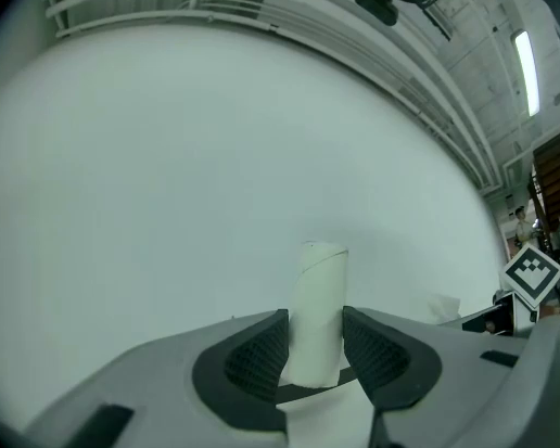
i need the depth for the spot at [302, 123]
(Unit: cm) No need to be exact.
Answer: 46 cm
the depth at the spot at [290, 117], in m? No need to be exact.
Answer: 0.45 m
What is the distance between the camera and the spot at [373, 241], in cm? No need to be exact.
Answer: 37 cm
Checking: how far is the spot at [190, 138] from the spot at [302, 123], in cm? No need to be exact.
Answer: 32 cm
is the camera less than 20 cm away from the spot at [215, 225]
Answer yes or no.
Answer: no
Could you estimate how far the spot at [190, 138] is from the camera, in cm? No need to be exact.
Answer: 32 cm
